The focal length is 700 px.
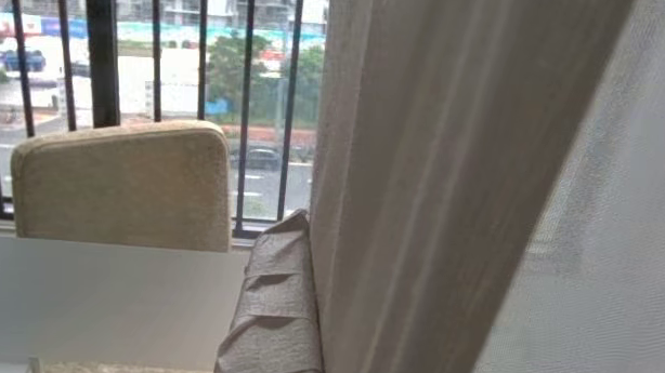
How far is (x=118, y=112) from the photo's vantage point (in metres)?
1.87

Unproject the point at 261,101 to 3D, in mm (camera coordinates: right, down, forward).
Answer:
(-186, -214, 1863)

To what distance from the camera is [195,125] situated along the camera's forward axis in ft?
4.96

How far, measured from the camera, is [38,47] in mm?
1800

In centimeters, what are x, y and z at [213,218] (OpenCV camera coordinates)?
(-27.3, 8.0, 160.9)

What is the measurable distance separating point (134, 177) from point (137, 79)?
1.390ft

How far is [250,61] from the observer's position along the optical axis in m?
1.81

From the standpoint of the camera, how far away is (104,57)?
180.9cm

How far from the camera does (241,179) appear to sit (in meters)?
1.94

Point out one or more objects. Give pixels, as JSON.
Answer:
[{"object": "curtains", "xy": [455, 148]}]

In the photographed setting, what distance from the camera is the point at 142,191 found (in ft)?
4.97

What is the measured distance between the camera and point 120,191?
1.50 m
